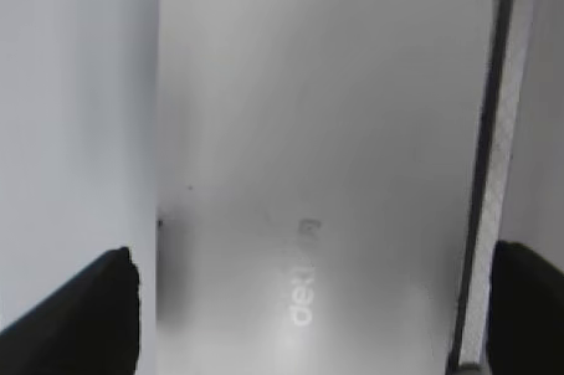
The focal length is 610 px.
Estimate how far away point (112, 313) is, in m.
0.106
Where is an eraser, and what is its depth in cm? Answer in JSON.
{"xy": [322, 219], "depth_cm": 12.5}
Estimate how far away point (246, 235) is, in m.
0.127
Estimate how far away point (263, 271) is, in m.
0.128
